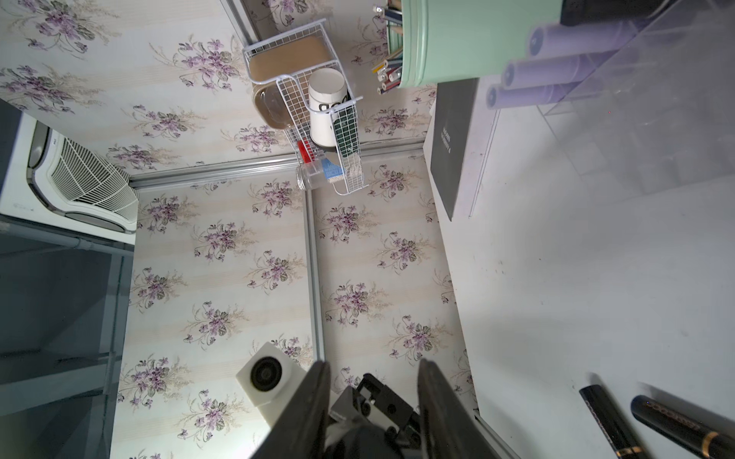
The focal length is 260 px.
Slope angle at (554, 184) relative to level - 0 deg
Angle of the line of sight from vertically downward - 90 deg
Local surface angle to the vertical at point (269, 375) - 20 deg
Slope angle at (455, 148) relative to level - 1 deg
